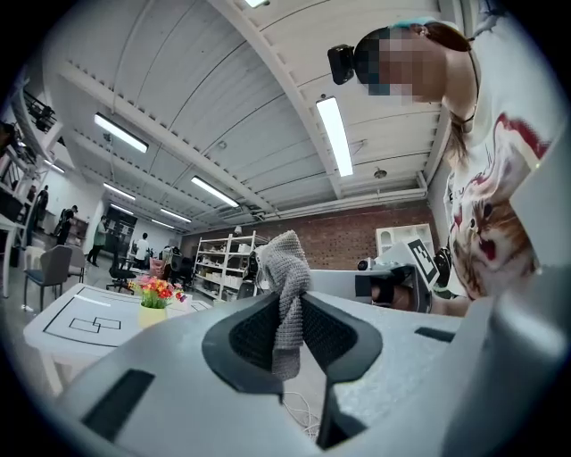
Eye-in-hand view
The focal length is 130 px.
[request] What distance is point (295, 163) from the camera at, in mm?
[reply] 2367 mm
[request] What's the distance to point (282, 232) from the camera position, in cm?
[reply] 376.5 cm
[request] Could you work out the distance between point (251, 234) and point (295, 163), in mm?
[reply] 2828 mm
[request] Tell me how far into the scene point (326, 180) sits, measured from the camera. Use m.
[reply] 2.733 m
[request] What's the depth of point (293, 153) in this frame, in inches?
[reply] 84.1 in
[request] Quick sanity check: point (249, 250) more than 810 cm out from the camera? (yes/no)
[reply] no
